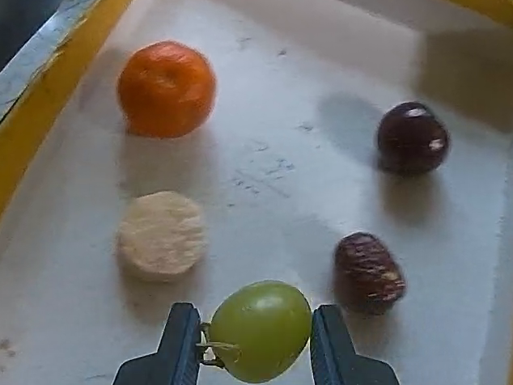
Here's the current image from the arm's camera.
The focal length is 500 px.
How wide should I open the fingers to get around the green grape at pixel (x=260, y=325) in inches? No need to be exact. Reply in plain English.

It's about 1 inch across.

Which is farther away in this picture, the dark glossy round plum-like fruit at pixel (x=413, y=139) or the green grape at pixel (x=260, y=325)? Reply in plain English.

The dark glossy round plum-like fruit, I'd say.

